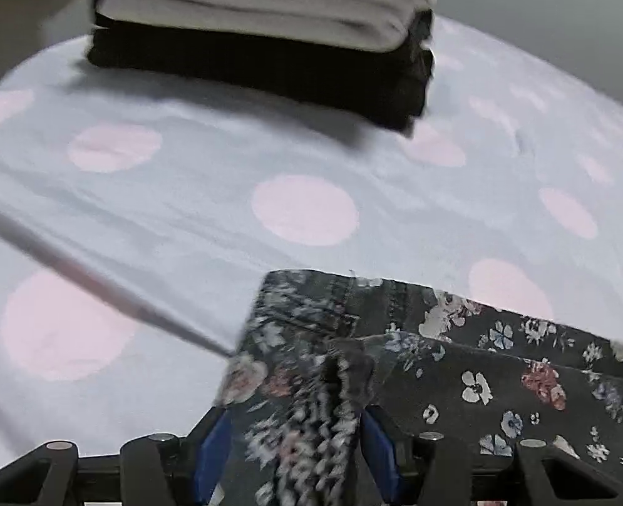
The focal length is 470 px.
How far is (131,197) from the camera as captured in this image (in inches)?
10.86

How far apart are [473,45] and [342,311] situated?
0.833m

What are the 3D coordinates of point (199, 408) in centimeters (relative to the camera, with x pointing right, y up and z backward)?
(-4.7, -6.5, -18.4)

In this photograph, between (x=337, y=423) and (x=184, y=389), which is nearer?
(x=337, y=423)

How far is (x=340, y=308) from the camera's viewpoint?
0.680 feet

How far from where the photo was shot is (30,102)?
34.8cm

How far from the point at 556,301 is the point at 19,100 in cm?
47.8

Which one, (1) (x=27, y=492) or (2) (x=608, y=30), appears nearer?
(1) (x=27, y=492)

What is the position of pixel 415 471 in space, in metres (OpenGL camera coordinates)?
(0.023, -0.047, -0.091)

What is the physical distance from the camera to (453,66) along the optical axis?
649 millimetres

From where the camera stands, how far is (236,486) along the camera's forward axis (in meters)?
0.139

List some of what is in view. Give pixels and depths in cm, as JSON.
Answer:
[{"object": "dark floral garment", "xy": [513, 389], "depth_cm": 20.2}, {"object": "polka-dot bed sheet", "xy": [169, 189], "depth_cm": 29.0}]

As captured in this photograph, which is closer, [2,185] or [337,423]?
[337,423]

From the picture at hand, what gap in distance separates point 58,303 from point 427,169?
30.2 cm

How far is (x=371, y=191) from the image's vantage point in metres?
0.338

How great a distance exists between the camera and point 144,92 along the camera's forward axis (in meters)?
0.384

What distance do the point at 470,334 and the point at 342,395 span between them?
0.355ft

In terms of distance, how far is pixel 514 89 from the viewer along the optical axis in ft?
2.181
